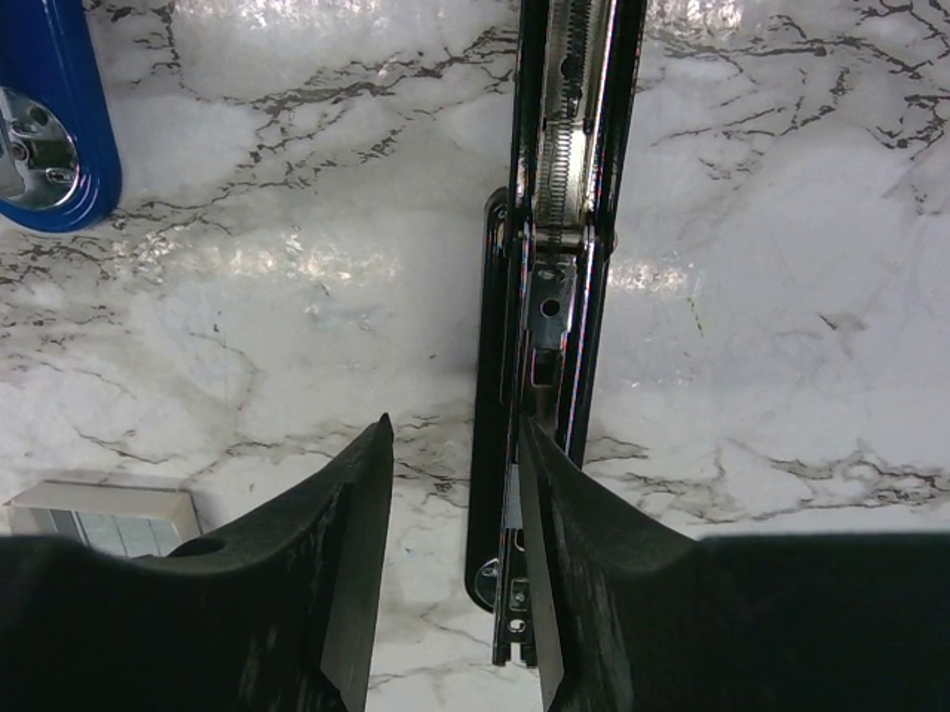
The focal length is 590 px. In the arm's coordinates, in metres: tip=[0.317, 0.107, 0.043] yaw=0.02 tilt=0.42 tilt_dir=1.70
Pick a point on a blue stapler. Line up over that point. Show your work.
Blue stapler: pixel (61, 169)
Spot straight below the gripper: (463, 381)
Gap right in the image ≈ -0.097 m
Gap up in the image ≈ 0.065 m
Image right, in the arm's axes = (cos(yaw), sin(yaw)) = (cos(0.02), sin(0.02)) = (1.000, 0.020)
Image up, in the arm's axes = (-sin(yaw), cos(yaw)) = (-0.020, 1.000)
Move = gap right * image right + gap up * image up = -0.097 * (1.000, 0.020) + 0.065 * (-0.020, 1.000) = (-0.098, 0.063) m
New position = tip + move = (0.317, 0.107) + (-0.098, 0.063) = (0.219, 0.170) m
Length of the move = sqrt((-0.098)^2 + 0.063^2) = 0.117 m
Lined up before moving (within 0.02 m)? 0.117 >= 0.02, so no
